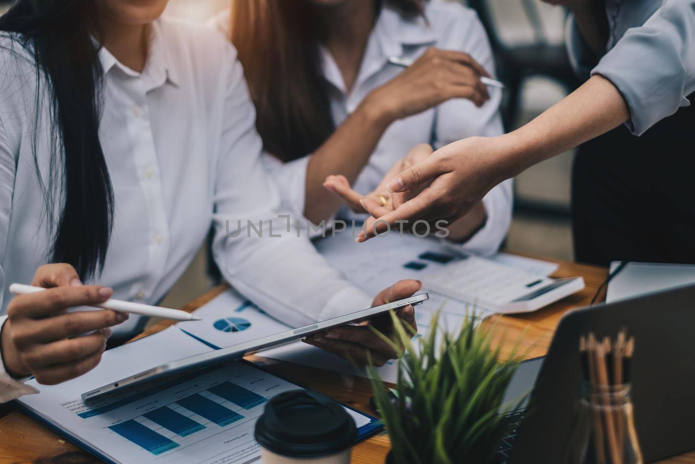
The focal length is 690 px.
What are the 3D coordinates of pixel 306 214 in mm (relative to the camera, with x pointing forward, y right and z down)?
(1256, -75, -32)

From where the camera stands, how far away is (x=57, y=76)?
0.91 metres

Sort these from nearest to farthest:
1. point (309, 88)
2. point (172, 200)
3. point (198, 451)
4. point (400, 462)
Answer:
point (400, 462) → point (198, 451) → point (172, 200) → point (309, 88)

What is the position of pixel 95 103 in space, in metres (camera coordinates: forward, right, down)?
(0.95, -0.35, -0.18)

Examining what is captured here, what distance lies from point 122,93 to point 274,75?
0.39 m

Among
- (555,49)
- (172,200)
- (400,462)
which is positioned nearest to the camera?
(400,462)

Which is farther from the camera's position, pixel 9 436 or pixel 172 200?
pixel 172 200

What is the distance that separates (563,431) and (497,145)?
362mm

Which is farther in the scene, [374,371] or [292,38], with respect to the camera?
[292,38]

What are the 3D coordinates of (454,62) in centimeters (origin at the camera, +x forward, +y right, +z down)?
(121, 19, -30)

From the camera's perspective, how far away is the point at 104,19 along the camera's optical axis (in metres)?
0.99

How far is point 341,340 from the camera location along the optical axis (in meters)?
0.82

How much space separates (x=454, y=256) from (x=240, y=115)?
0.46 meters

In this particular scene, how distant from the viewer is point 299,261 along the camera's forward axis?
1051mm

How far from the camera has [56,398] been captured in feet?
2.42

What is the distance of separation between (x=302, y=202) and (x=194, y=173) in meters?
0.21

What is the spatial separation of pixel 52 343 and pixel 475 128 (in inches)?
36.6

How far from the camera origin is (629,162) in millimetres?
1212

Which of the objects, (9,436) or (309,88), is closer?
(9,436)

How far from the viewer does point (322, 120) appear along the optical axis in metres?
1.37

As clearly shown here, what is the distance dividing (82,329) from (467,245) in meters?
0.73

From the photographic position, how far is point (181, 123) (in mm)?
1113

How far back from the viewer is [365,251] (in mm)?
1215
